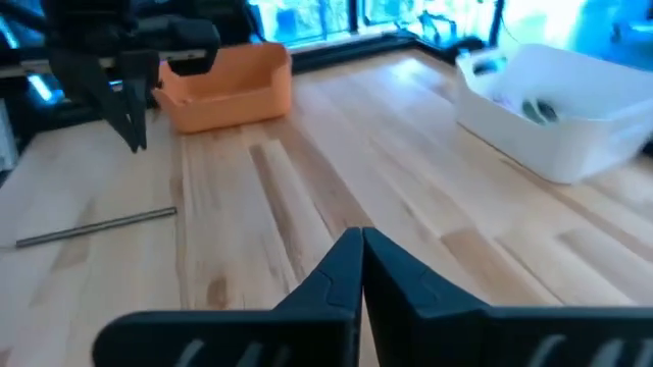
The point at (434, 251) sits 0.29 metres from the camera.
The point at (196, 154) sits 0.45 metres from the camera.
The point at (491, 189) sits 0.35 metres from the camera.
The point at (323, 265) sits 0.08 metres from the camera.
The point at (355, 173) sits 0.39 metres from the camera.
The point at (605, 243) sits 0.28 metres from the camera.
